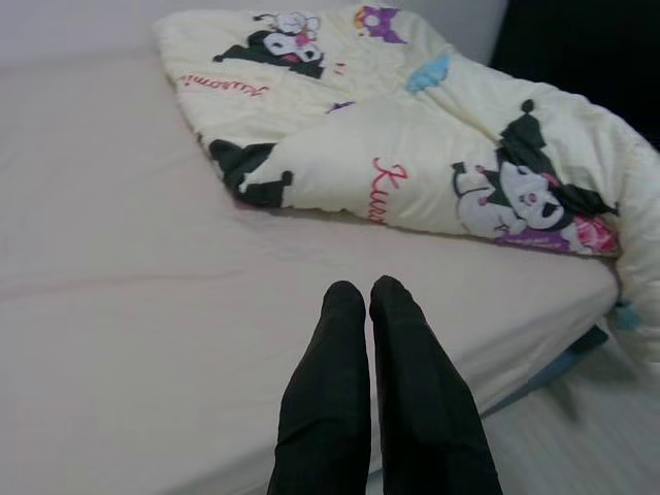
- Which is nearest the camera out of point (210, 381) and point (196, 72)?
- point (210, 381)
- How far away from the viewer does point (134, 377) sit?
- 42.2 centimeters
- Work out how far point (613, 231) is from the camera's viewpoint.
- 54.0 centimeters
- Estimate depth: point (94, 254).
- 52.2 centimeters
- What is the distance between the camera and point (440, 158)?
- 53.1 centimeters
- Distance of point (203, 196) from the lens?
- 59.4 centimeters
